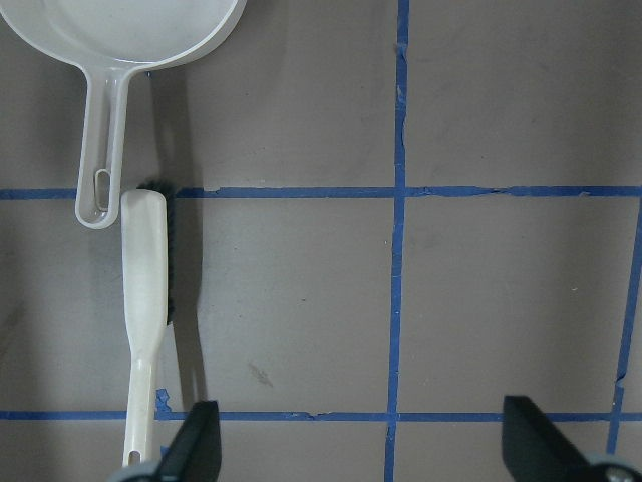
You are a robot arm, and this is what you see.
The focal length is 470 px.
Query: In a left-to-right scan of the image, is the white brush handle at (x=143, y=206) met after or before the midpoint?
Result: Before.
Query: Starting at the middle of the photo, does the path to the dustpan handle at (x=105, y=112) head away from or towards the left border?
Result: Towards.
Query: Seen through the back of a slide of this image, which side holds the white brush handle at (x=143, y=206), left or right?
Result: Right.
